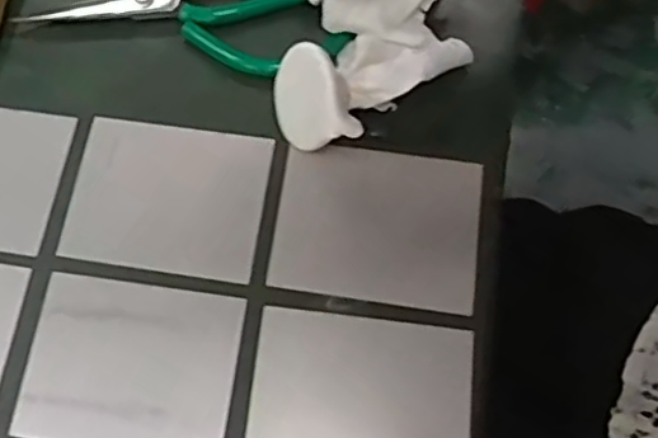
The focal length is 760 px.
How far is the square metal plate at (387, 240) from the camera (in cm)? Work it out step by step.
Edge pixels: (277, 212), (477, 242)
True span ≈ 10.3 cm
Apparent span = √((477 − 277)² + (242 − 212)²) = 202 px
Distance from the camera = focal length × true span ÷ apparent span = 760 × 10.3 ÷ 202 = 38.8 cm
